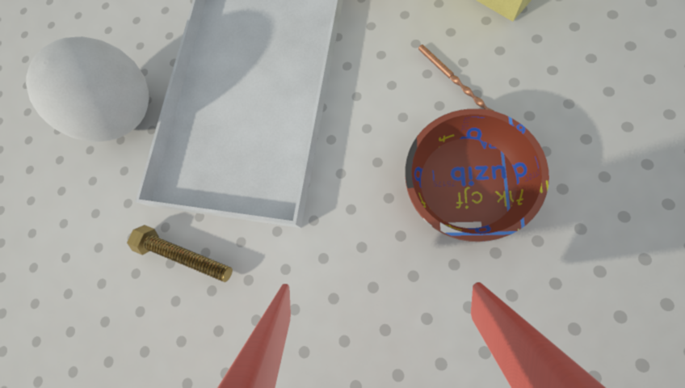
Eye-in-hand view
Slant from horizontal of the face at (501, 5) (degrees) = 90 degrees
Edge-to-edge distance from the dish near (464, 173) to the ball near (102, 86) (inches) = 5in
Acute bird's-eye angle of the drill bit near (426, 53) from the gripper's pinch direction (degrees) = 52 degrees
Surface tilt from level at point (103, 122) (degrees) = 78 degrees
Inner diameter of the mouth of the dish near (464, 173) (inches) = 2in
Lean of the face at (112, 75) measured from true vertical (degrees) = 27 degrees
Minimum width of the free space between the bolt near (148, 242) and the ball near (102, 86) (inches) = 2in
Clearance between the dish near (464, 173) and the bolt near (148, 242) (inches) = 4in
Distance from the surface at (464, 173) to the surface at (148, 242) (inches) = 6in
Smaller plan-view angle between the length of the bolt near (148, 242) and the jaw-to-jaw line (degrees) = 21 degrees
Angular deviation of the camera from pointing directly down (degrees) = 16 degrees
